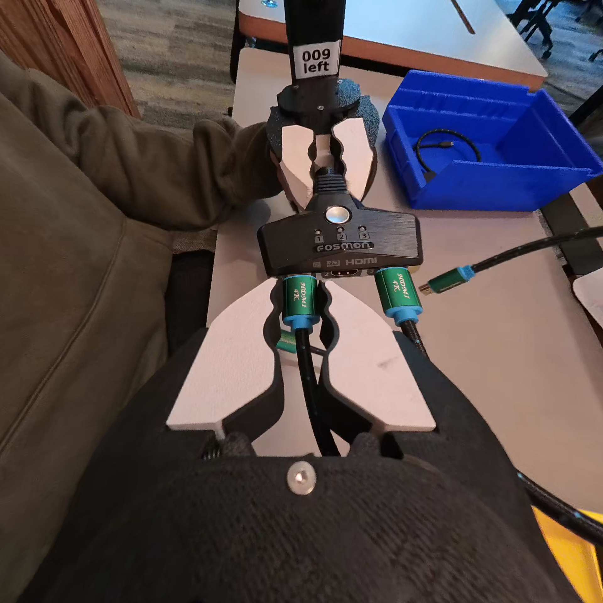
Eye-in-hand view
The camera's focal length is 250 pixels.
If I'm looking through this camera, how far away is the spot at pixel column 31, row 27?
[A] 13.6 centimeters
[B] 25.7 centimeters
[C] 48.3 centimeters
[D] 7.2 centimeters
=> C
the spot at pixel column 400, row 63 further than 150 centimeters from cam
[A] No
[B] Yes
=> A
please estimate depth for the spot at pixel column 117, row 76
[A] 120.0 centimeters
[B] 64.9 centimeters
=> B
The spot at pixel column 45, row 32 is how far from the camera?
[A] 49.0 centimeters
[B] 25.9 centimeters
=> A
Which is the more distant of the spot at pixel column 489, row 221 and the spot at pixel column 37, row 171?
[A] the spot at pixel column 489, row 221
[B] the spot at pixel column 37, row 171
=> A
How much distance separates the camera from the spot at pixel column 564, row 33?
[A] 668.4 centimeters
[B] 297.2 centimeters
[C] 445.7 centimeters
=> B
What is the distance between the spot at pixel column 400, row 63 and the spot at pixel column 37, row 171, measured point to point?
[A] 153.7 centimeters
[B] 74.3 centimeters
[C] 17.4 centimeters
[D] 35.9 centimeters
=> B
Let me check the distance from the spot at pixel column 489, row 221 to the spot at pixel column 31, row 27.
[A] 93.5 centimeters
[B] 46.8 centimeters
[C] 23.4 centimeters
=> A
